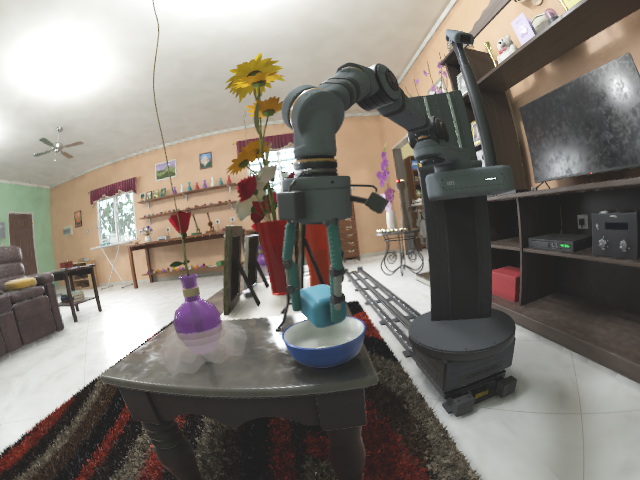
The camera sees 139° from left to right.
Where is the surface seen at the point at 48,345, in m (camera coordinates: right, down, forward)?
(-2.362, 0.918, 1.284)

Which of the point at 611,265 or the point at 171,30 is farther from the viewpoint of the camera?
the point at 171,30

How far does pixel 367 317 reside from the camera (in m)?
1.762

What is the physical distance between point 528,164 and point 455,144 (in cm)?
117.3

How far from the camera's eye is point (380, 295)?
220.9 cm

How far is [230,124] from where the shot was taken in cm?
434.9

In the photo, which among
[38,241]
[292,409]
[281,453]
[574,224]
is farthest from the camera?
[38,241]

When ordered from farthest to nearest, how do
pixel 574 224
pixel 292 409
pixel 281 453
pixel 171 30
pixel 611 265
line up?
pixel 171 30 → pixel 574 224 → pixel 611 265 → pixel 281 453 → pixel 292 409

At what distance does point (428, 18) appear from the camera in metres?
1.921

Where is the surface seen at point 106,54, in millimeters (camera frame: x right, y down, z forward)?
(-2183, -1896, 1583)

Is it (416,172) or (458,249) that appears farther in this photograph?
(416,172)

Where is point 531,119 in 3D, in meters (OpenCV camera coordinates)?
(1.266, -0.721, 1.108)

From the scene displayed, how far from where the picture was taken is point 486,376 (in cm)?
73.9

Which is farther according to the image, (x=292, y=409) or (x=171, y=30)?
(x=171, y=30)

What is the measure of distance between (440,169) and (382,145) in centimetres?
428.8

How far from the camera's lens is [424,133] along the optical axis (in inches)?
25.87

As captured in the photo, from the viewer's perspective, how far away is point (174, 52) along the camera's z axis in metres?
2.017

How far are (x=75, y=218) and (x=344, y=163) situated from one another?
20.878ft

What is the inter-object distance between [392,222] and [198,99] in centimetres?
320.1

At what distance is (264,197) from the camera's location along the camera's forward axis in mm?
1010

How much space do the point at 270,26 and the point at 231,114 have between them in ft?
7.162

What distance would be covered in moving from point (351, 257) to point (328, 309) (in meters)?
4.406

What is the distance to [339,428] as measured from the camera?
0.381 m
